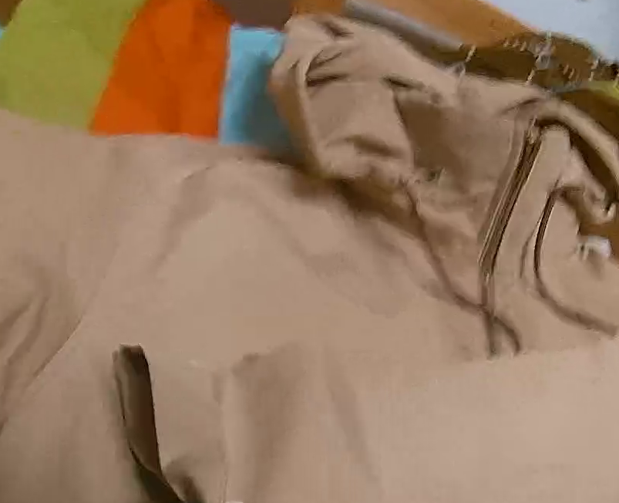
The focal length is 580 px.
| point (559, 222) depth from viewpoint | 394 mm |
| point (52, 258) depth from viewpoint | 222 mm |
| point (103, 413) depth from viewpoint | 180 mm |
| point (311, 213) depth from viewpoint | 345 mm |
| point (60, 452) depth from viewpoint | 164 mm |
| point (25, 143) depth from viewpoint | 274 mm |
